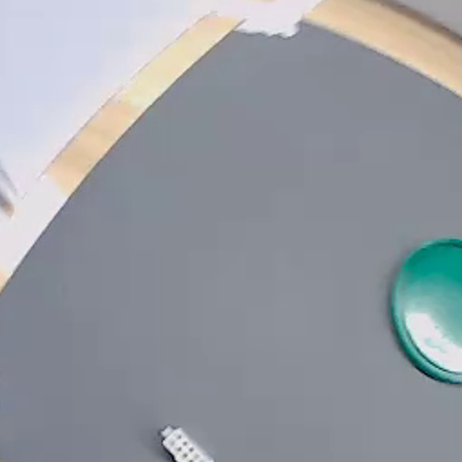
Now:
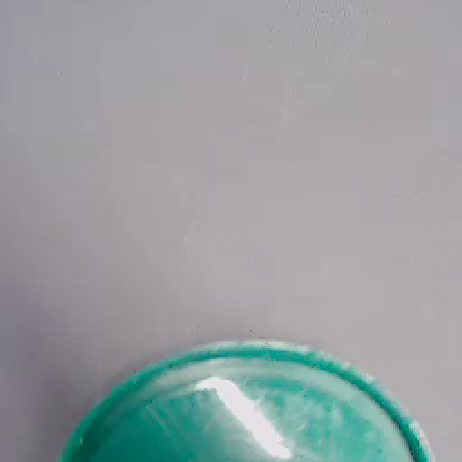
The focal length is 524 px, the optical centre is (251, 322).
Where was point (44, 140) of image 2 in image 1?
[324, 198]
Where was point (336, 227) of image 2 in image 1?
[434, 203]
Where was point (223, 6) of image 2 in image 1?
[355, 129]
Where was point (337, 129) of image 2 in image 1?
[418, 170]
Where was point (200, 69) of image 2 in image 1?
[365, 160]
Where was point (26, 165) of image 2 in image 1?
[323, 209]
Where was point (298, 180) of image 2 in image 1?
[416, 191]
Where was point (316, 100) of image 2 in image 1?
[407, 162]
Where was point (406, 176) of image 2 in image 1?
[445, 179]
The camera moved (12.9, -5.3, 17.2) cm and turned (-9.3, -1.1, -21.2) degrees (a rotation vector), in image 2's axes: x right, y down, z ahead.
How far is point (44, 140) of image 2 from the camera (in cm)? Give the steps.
Same point in image 1: (324, 198)
Lens distortion: too large to triangulate
Estimated depth: about 10.5 cm
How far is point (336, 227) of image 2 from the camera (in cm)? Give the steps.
Same point in image 1: (434, 203)
Lens distortion: too large to triangulate
Estimated depth: about 10.9 cm
